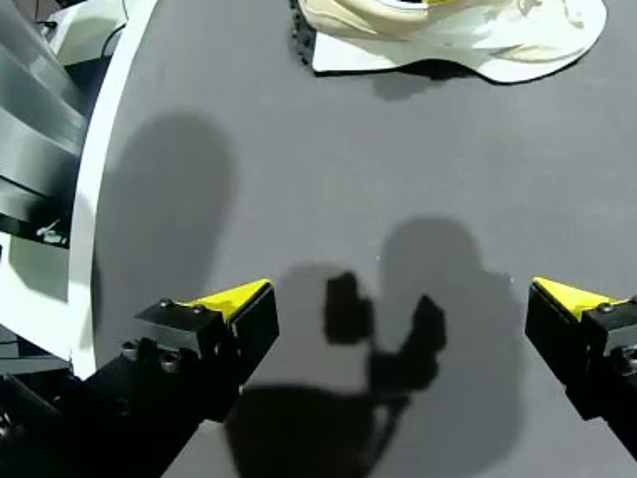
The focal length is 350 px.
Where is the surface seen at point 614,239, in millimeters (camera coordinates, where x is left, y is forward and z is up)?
(-239, 219, -15)

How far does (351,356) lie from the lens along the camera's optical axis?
9.57 inches

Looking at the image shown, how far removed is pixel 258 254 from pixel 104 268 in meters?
0.156

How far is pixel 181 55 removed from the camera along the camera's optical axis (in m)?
0.299

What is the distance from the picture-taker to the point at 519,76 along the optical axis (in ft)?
0.770

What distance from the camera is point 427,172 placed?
0.250 m

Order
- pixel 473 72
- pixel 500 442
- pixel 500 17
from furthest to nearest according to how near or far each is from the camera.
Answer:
pixel 473 72
pixel 500 442
pixel 500 17

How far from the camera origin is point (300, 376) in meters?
0.247

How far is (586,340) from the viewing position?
0.063 metres

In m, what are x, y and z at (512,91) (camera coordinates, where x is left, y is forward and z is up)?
(-0.162, 0.247, 0.122)

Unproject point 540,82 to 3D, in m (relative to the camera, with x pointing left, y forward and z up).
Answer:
(-0.193, 0.243, 0.133)

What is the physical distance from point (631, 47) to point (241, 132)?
1.375 ft

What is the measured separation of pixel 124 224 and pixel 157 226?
0.039 metres

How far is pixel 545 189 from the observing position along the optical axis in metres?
0.234

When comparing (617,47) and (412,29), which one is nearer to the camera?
(412,29)

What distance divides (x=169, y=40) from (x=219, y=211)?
19.6 cm

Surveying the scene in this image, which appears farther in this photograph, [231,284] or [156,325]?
[231,284]

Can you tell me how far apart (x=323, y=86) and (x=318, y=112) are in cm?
2.5

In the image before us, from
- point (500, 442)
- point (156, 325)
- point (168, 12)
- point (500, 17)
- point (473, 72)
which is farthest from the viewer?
point (168, 12)

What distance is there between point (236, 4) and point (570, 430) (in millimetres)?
502

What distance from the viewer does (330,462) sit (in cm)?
23.6

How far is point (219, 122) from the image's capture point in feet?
0.923
